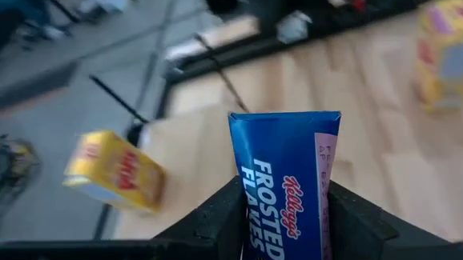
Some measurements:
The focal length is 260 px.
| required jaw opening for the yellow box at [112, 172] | 7.8 cm |
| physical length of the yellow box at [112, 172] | 12.6 cm |
